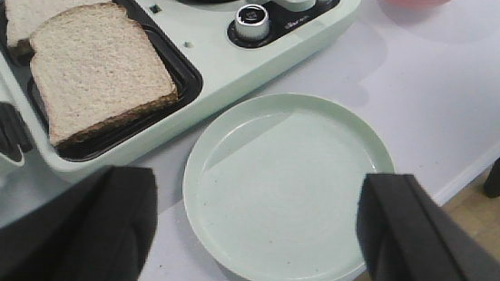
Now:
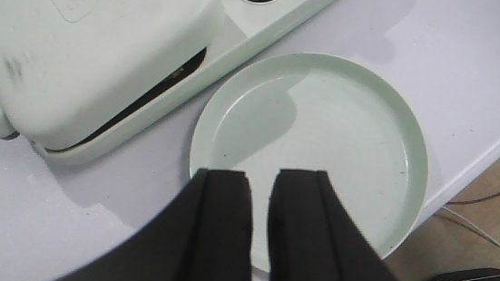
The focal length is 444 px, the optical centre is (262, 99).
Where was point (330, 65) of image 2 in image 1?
[312, 105]
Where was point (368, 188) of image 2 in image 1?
[346, 211]
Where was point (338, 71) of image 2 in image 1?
[319, 110]
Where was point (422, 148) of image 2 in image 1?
hidden
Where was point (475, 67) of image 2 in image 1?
[439, 111]
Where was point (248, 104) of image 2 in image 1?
[238, 138]
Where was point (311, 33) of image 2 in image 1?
[296, 81]
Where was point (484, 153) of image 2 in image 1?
[449, 183]
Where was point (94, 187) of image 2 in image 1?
hidden
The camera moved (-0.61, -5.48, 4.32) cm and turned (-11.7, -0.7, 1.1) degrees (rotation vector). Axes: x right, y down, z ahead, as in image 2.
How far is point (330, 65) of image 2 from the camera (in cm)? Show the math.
Same point in image 1: (312, 105)
Lens distortion: small
Corrected for the turn = (312, 105) rotated by (11.7, 0.7, -1.1) degrees = (318, 12)
Disparity in y = 12 - 65 = -53 px
Pixels from centre = 12 - 99 = -87 px
Depth = (focal length · move down - pixels from centre · move ahead) / disparity = (444 · (-5.48) - (-87) · 4.32) / (-53) = (-2433.12 - (-375.84)) / (-53) = -2057.28 / (-53) = 38.8 cm
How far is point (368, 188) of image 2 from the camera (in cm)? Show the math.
Same point in image 1: (346, 211)
Lens distortion: small
Corrected for the turn = (346, 211) rotated by (11.7, 0.7, -1.1) degrees = (350, 117)
Disparity in y = 117 - 188 = -71 px
Pixels from centre = 117 - 99 = 18 px
Depth = (focal length · move down - pixels from centre · move ahead) / disparity = (444 · (-5.48) - 18 · 4.32) / (-71) = (-2433.12 - 77.76) / (-71) = -2510.88 / (-71) = 35.4 cm
